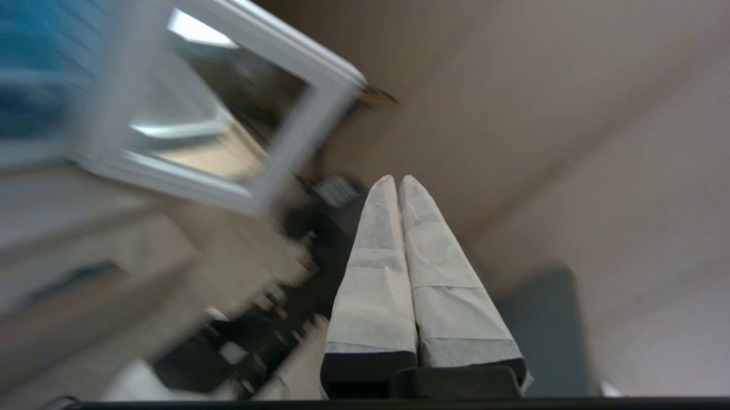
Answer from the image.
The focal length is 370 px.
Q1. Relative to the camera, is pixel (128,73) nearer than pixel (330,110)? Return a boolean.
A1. true

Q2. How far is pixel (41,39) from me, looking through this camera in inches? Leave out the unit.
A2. 26.7

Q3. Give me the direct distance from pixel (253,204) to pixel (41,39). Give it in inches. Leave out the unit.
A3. 19.4

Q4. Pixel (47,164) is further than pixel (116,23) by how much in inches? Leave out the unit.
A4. 4.1

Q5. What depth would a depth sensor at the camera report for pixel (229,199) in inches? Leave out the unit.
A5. 34.6

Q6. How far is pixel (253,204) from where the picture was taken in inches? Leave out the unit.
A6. 36.1

